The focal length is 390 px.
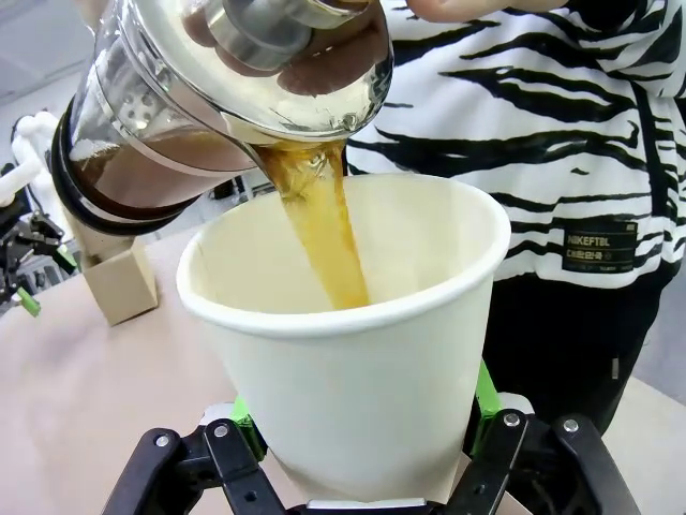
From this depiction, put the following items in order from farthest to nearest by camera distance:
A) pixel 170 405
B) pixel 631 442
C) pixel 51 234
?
pixel 631 442 → pixel 51 234 → pixel 170 405

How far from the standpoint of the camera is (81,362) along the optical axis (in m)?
0.426

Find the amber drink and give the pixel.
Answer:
(321, 221)

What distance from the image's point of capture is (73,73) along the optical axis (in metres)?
4.567

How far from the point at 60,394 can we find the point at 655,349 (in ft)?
6.047

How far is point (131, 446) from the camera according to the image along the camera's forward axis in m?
0.287

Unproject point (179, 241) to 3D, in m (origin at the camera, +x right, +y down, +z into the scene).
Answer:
(-0.345, -0.052, 0.776)

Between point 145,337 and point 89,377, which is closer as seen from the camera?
point 89,377

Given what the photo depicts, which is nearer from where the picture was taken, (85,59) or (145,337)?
(145,337)

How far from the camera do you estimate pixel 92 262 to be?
1.732 ft

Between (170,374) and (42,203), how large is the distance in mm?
2019

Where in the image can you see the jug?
[214,97]

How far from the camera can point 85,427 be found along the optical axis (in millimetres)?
315

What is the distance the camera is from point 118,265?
47.5cm

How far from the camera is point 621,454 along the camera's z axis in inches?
34.90

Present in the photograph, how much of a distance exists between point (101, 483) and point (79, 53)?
19.758ft

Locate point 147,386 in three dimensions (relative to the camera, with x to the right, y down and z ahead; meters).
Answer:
(-0.206, 0.126, 0.364)

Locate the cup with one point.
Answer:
(354, 354)

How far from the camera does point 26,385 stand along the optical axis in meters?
0.391

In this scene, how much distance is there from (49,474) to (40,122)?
2.092m
